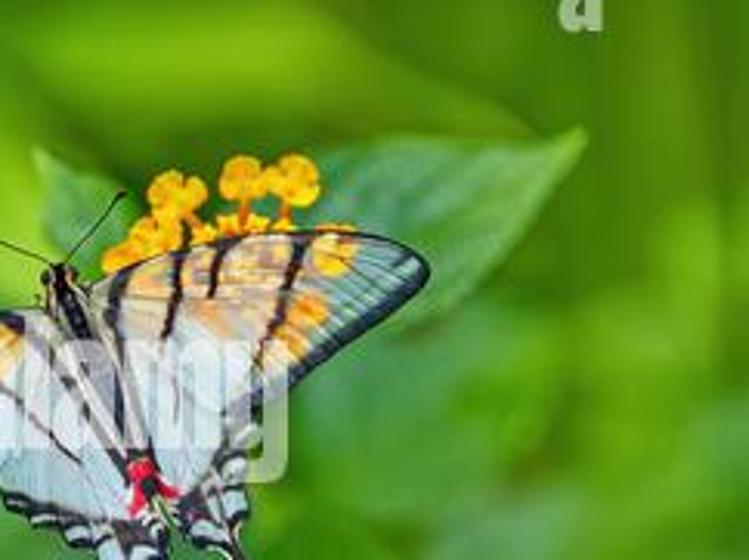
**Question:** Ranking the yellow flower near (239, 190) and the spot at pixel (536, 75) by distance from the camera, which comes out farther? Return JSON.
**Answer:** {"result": "spot at pixel (536, 75)"}

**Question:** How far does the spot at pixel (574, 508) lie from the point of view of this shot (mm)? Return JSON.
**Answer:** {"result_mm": 329}

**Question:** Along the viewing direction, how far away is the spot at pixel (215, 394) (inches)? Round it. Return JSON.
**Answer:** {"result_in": 11}

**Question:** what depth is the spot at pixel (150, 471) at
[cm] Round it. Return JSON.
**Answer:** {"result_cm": 29}

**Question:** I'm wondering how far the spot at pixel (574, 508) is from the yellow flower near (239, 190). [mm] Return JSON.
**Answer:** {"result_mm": 66}

